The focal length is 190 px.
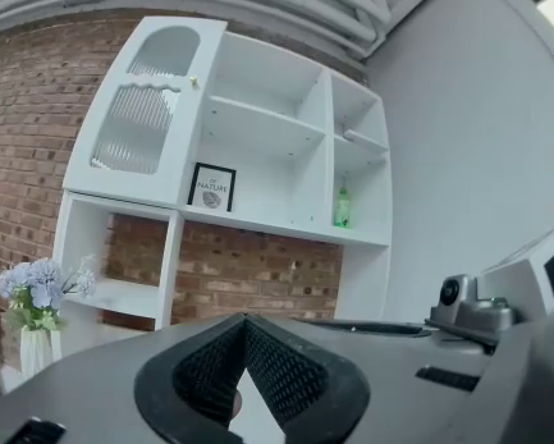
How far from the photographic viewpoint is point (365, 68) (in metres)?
1.232

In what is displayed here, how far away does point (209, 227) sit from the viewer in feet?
2.303

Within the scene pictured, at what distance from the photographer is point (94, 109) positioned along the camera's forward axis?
30.5cm

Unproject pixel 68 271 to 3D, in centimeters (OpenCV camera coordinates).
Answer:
(-49.5, 12.7, 29.5)

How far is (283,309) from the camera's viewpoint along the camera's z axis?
796mm

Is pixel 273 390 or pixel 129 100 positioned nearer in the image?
pixel 273 390

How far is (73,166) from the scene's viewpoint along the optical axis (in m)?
0.283

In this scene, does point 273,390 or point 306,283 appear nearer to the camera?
point 273,390

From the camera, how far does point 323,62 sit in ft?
3.492

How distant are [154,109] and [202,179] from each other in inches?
11.48

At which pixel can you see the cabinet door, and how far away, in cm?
(141, 108), 36.3 cm

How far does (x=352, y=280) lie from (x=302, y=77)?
0.845 metres

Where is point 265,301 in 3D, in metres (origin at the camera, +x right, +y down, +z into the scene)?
(-0.041, 0.329, 0.768)

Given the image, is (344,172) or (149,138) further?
(344,172)

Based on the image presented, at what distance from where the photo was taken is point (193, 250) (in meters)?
0.671

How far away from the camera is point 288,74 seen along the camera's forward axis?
665 millimetres

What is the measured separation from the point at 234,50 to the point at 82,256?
844 millimetres

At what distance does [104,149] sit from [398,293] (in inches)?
50.67
